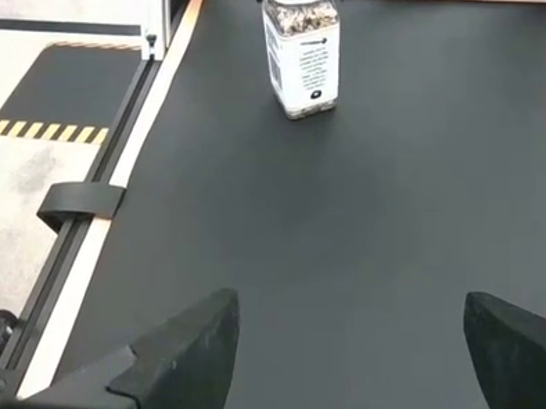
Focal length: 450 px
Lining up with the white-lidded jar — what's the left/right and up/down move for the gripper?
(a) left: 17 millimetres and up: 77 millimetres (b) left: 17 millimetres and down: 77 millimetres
a
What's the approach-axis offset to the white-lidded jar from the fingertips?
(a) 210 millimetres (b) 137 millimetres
a
